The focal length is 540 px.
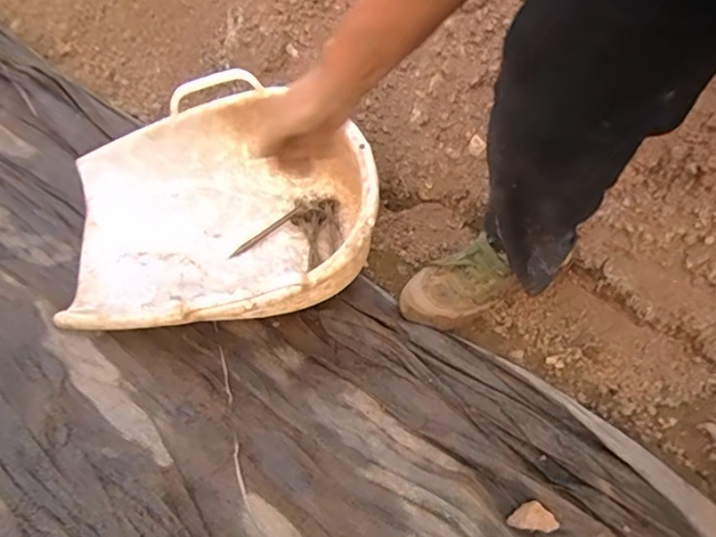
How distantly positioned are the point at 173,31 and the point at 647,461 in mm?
1130

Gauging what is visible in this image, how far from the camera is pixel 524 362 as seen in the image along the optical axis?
0.714 metres

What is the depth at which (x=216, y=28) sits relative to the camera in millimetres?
1065

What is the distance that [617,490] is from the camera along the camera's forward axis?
57.9 centimetres

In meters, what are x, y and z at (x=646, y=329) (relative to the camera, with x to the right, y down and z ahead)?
(0.396, 0.086, 0.733)

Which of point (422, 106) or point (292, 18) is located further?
point (292, 18)

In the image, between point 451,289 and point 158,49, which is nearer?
point 451,289

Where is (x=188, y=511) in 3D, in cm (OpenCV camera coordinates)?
(-13.8, 19.8, 42.8)

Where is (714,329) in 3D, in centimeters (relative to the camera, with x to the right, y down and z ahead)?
(46.3, 8.1, 69.2)

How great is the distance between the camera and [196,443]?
52.3 centimetres

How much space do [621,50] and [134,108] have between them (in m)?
0.938

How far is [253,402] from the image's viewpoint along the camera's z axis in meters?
0.611

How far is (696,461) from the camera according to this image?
2.076 feet

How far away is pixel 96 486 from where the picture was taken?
41.4 centimetres

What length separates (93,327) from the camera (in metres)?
0.621

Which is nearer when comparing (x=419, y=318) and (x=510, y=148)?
(x=510, y=148)

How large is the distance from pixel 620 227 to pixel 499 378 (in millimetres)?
280

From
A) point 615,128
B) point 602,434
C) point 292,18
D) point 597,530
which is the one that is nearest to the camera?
point 615,128

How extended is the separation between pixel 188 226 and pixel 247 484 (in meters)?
0.434

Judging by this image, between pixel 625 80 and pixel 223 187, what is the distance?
629mm

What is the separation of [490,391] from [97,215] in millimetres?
598

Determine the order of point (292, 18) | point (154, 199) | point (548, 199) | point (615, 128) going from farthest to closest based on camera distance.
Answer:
1. point (292, 18)
2. point (154, 199)
3. point (548, 199)
4. point (615, 128)

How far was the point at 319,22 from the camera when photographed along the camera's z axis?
974mm
